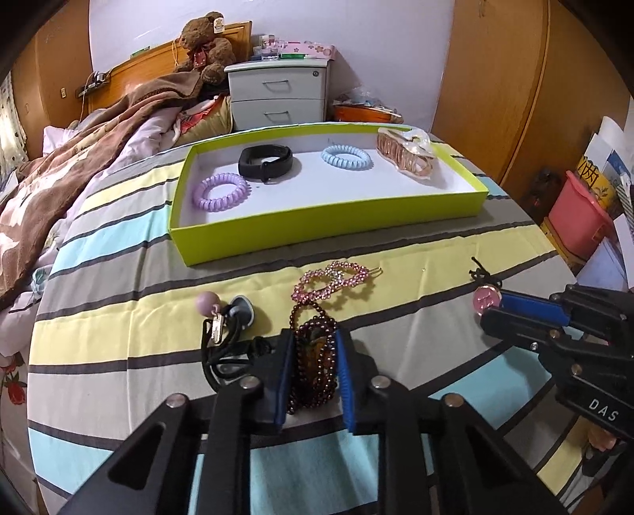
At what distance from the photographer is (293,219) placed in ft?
0.494

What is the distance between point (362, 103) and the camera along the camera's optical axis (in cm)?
102.9

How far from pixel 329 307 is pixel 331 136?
0.706 feet

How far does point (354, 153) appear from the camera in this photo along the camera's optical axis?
0.853 ft

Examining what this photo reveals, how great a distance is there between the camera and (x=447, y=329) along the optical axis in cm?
13.6

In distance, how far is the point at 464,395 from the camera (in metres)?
0.109

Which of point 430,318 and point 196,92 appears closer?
point 430,318

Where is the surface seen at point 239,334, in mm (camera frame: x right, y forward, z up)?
(-39, 120, -32)

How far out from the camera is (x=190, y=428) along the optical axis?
0.059m

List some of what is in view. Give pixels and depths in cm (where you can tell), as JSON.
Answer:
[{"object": "wooden headboard", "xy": [131, 73]}, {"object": "brown blanket", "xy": [79, 159]}, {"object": "striped bedspread", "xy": [119, 285], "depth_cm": 14.4}, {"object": "brown teddy bear", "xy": [206, 48]}, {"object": "white nightstand", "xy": [279, 95], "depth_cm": 76.6}, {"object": "pink bin", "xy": [581, 216]}]

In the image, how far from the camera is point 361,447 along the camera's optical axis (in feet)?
0.313

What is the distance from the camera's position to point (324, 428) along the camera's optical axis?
0.334ft

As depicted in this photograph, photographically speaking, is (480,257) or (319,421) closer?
(319,421)

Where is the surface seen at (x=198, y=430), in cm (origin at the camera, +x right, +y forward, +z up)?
(-3.8, 6.2, -5.2)

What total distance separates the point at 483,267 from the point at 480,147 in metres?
0.820

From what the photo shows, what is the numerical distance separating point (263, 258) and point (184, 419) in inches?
4.74

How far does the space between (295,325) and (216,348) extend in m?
0.046

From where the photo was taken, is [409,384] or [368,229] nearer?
[409,384]
